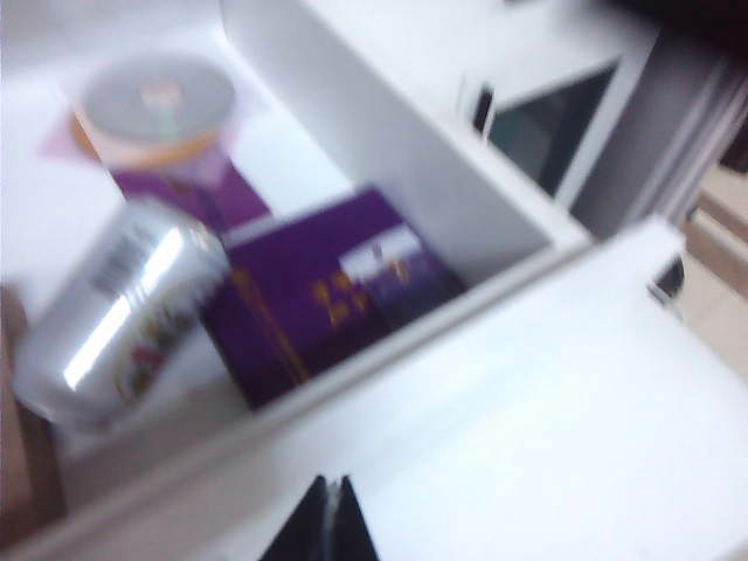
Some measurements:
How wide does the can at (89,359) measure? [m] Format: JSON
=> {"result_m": 0.059}
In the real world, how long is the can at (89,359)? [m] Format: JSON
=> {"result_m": 0.116}
